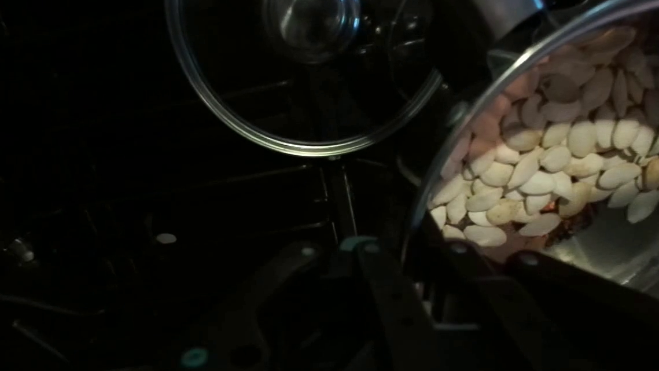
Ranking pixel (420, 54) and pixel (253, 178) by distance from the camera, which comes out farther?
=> The farther one is pixel (253, 178).
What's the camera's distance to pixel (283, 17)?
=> Its depth is about 30.8 centimeters.
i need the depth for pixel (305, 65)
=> Maybe 32.1 centimeters.
